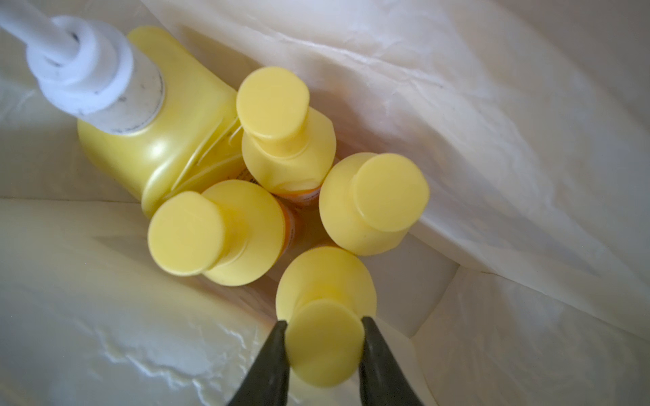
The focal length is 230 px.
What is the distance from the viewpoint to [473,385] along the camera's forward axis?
20.1 centimetres

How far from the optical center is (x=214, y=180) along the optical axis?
129 mm

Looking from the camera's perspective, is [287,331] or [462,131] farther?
[462,131]

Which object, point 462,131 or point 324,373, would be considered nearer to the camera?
point 324,373

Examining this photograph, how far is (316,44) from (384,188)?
68 mm

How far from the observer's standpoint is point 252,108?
0.085m

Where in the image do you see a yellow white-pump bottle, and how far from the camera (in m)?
(158, 148), 0.105 m

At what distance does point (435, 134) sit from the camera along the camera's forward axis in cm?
11.3

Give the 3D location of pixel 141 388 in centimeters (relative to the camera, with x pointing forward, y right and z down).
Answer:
(8.6, -6.9, 6.6)

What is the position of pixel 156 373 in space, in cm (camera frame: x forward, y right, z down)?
(9.1, -6.7, 6.4)

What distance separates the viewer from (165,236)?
0.264ft

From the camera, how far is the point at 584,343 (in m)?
0.148

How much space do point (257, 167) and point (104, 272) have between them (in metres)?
0.081

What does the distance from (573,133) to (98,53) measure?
0.506 ft

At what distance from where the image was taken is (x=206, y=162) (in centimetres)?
12.0

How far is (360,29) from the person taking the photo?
0.276 feet

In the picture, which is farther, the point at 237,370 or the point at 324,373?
the point at 237,370

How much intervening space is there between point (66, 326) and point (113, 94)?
81 mm
